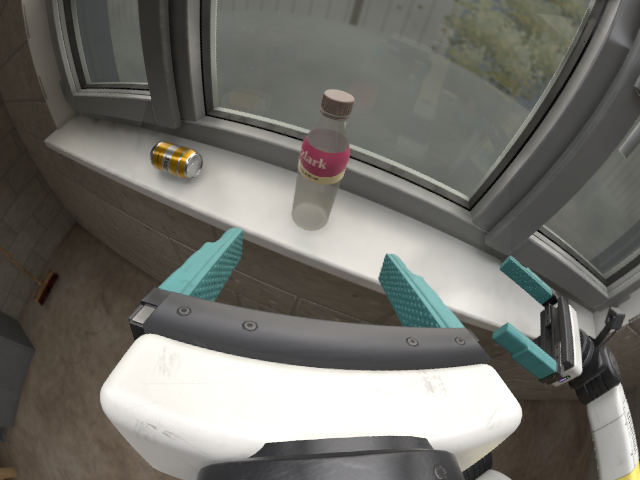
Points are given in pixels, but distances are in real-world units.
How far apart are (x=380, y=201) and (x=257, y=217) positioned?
8.08 inches

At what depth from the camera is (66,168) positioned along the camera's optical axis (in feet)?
2.00

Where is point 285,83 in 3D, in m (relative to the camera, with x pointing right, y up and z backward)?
(-0.304, 1.381, -1.830)

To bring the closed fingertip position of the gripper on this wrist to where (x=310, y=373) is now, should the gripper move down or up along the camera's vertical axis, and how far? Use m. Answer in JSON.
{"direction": "down", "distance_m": 0.019}

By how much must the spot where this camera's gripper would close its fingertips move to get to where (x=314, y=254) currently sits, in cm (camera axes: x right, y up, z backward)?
(-0.3, -0.8, -15.1)

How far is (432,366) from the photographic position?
0.198 feet

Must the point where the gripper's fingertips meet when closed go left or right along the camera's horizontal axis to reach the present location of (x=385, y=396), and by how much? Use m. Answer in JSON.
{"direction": "right", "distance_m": 0.020}

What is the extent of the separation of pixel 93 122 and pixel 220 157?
20.38 inches

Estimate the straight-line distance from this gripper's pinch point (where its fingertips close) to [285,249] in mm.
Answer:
160

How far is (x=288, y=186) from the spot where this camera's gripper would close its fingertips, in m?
0.24

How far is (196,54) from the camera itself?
0.29 metres

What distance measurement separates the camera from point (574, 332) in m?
0.17

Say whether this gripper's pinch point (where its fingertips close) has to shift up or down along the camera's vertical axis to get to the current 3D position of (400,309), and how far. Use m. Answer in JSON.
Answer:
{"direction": "down", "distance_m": 0.031}

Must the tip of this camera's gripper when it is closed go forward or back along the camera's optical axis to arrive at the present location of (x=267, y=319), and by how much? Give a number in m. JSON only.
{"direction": "back", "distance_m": 0.116}

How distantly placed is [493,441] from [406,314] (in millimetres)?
98

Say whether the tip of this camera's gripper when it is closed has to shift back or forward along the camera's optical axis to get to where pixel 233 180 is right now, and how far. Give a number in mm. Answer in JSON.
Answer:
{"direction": "forward", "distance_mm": 199}

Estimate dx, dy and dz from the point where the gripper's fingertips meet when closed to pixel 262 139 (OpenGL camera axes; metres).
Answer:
(-0.092, 0.182, -0.195)

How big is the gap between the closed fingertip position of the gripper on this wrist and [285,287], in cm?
45.6

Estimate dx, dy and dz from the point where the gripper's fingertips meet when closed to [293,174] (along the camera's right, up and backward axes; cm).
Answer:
(-4.2, 12.7, -23.0)

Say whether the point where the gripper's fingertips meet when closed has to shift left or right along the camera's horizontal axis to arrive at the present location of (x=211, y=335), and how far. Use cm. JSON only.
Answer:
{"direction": "left", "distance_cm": 2.4}
